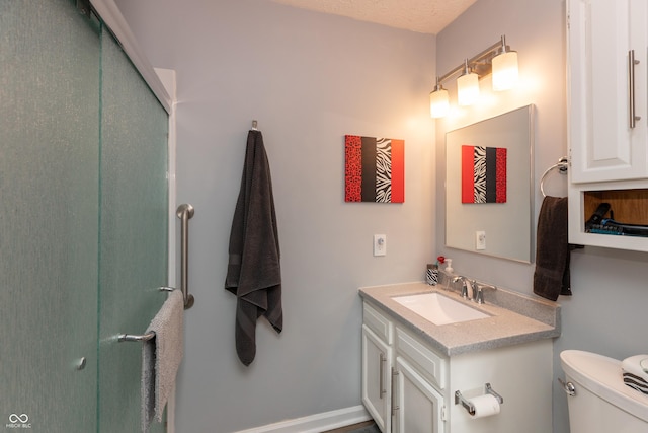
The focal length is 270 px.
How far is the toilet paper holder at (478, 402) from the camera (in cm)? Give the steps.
Endpoints: (454, 399), (503, 399)
Actual size ~ 18.6 cm
Apparent size = 503 - 454 = 49 px
Depth = focal length * actual size / apparent size = 270 * 18.6 / 49 = 102.5 cm
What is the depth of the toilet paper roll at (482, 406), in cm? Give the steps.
Endpoints: (470, 402), (500, 402)
Actual size ~ 10.8 cm
Apparent size = 500 - 470 = 30 px
Depth = focal length * actual size / apparent size = 270 * 10.8 / 30 = 97.2 cm
